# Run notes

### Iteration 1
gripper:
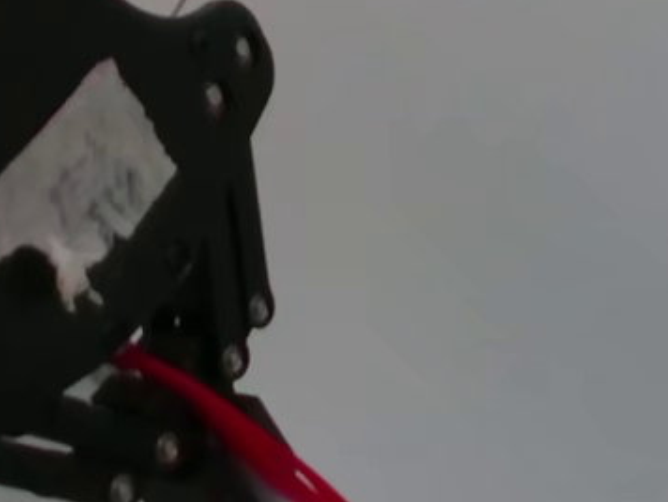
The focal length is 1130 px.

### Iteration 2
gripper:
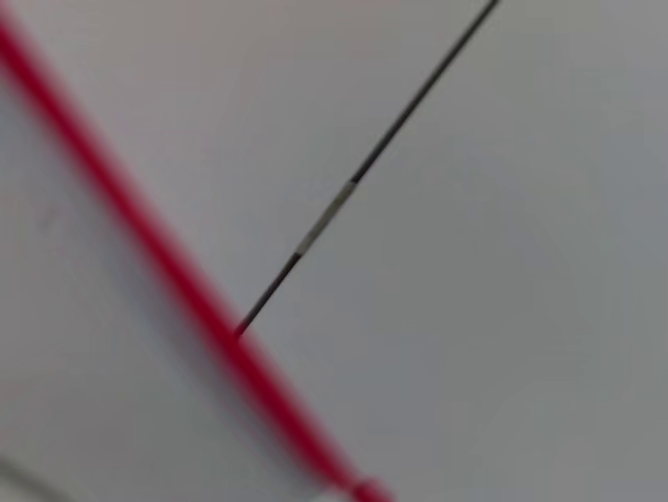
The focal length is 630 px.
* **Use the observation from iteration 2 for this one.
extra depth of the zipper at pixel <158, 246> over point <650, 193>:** 0.045 metres.
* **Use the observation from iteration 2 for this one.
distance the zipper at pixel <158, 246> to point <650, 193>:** 0.210 metres.
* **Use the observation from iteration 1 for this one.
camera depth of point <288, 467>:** 0.150 metres.
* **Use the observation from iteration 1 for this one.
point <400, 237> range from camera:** 0.384 metres.
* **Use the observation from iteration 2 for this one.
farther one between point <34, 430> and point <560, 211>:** Point <34, 430>.
